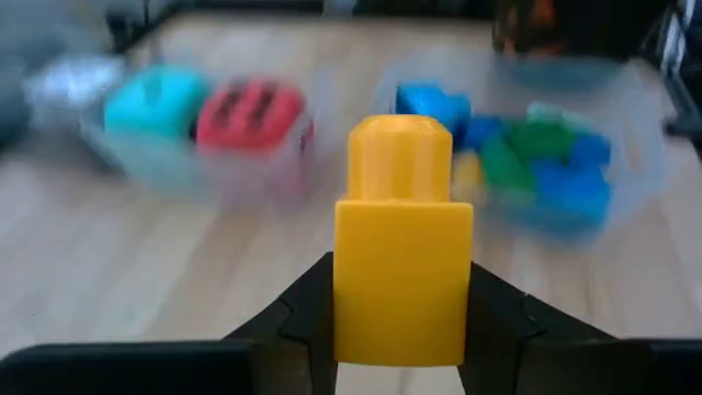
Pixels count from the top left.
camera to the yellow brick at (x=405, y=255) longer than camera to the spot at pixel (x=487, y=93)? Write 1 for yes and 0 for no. 0
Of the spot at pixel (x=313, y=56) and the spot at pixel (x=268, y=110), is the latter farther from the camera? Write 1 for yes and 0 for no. 0
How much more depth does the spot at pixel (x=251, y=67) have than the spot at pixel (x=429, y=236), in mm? 405 millimetres
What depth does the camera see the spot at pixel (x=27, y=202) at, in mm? 350 millimetres
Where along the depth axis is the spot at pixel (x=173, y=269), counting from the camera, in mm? 291 millimetres
